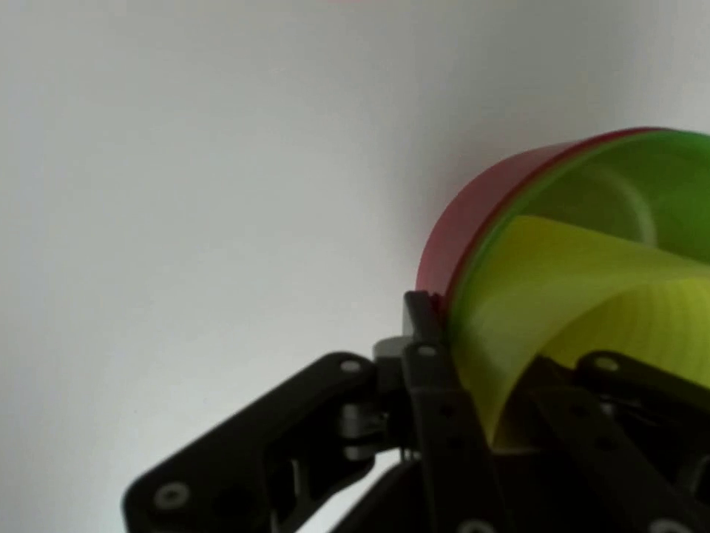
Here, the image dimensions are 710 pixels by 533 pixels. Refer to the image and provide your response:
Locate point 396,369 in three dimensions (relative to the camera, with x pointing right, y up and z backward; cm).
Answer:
(1.0, -2.4, -12.9)

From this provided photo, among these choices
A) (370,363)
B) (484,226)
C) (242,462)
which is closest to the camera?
(242,462)

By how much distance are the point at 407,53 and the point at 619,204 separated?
0.100 metres

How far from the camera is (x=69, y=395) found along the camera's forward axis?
211 mm

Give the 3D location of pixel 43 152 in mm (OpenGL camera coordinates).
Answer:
(-108, 39, -186)

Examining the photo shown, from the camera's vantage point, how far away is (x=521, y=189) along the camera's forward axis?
0.150m

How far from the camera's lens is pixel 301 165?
0.213 metres

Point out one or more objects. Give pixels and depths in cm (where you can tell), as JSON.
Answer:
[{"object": "yellow cup", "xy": [576, 258]}, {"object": "pink bowl", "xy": [458, 229], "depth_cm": 16.6}]

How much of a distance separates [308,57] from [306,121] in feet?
0.075

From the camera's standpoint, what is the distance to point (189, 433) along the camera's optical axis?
0.757 ft

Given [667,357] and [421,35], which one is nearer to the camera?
[667,357]

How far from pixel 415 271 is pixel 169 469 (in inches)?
6.51

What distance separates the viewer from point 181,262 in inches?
8.27

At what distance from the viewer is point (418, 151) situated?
226mm

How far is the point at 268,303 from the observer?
22.5cm

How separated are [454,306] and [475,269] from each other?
0.012 m

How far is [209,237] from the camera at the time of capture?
211 mm

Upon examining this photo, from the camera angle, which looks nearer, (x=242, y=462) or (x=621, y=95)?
(x=242, y=462)
